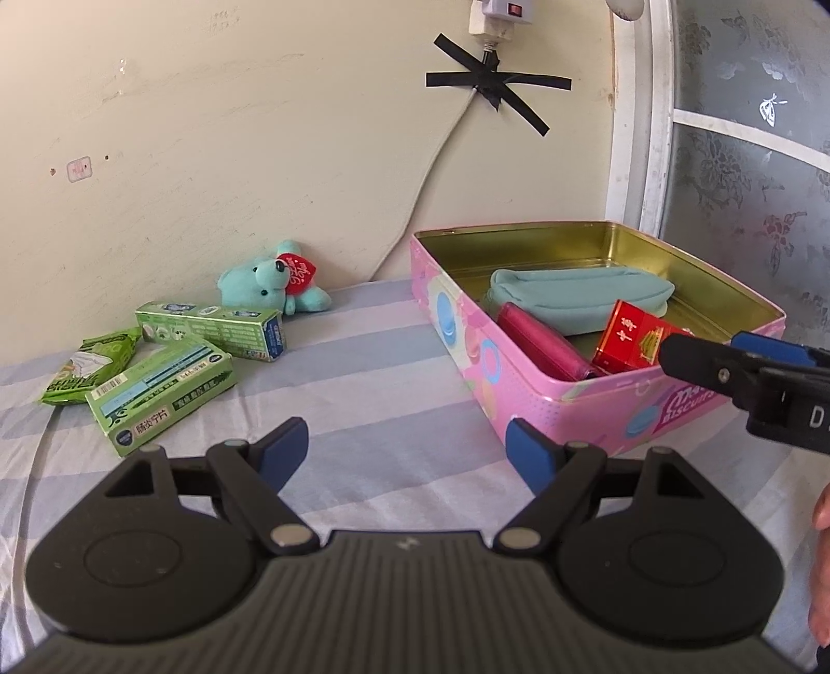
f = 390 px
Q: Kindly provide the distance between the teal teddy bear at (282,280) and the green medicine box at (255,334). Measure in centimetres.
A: Around 7.9 cm, point to point.
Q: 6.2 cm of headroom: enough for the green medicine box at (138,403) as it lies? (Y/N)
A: Y.
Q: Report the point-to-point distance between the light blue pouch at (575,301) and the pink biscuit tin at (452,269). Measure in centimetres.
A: Around 17.2 cm.
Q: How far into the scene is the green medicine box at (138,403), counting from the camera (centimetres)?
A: I'd say 23.6 cm.
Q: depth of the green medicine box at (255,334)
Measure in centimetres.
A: 31.9 cm or so.
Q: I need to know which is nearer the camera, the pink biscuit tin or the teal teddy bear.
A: The teal teddy bear.
